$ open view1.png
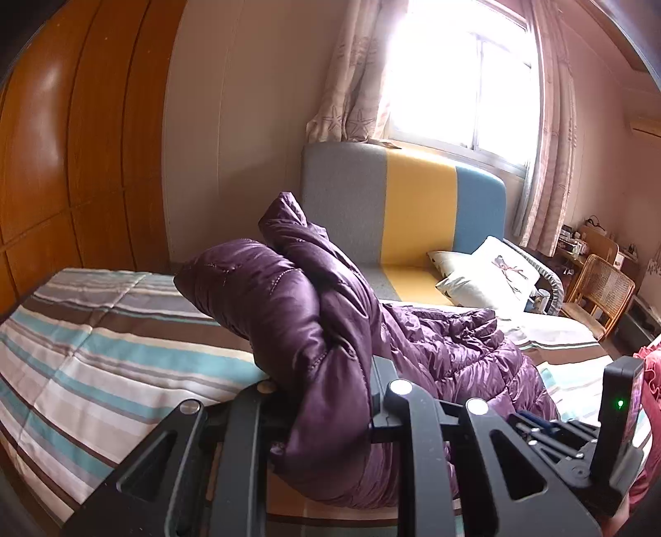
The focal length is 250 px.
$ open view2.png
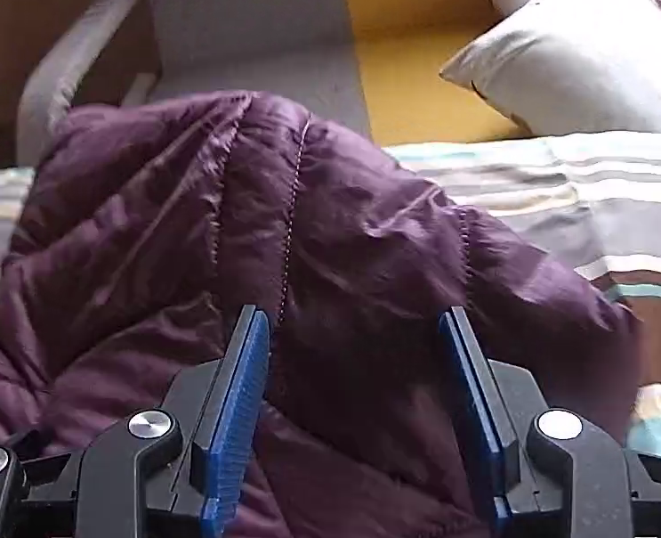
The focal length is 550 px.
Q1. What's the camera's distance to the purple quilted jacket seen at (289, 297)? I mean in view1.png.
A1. 88 millimetres

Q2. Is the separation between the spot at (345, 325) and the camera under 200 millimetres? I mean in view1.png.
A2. yep

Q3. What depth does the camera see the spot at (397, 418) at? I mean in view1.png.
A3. 69 millimetres

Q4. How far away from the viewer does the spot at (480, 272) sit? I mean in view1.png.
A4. 806 millimetres

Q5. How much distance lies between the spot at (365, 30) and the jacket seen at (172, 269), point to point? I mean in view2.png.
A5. 898 millimetres

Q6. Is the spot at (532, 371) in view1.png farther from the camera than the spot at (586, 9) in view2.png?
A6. nope

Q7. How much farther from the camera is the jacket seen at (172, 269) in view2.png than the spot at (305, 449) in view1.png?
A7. 102 millimetres

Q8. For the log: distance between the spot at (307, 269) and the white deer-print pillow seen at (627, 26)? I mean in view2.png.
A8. 588 millimetres

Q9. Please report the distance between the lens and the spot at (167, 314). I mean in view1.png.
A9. 387 millimetres

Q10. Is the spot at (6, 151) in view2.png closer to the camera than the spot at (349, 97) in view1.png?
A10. nope

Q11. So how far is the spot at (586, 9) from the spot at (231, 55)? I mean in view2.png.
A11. 650 millimetres

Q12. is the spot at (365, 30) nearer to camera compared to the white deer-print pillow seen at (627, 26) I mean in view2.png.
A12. nope

